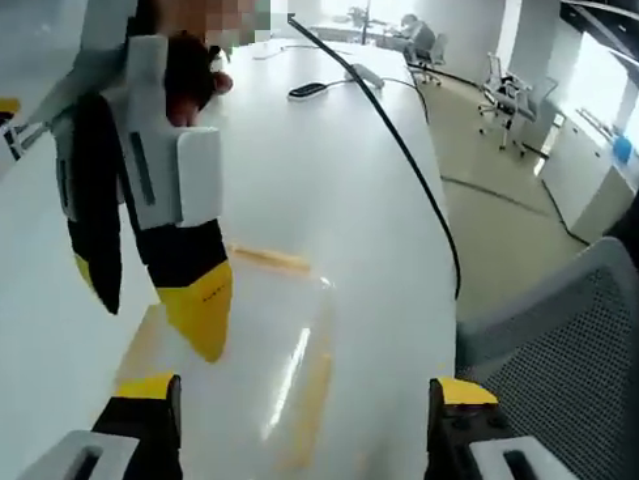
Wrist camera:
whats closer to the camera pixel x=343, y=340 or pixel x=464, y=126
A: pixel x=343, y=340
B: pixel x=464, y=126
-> A
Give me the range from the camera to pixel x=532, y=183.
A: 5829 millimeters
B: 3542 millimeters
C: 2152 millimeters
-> C
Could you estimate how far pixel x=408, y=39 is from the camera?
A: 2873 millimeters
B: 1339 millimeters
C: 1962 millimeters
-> A
